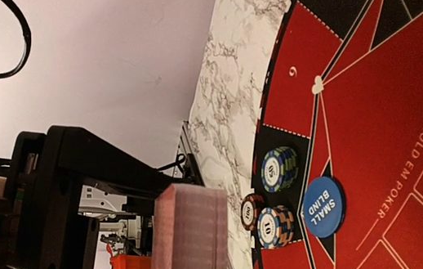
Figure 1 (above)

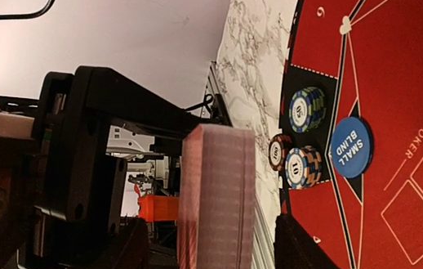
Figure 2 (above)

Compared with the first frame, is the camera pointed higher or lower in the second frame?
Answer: Lower
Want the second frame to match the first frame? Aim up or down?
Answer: Up
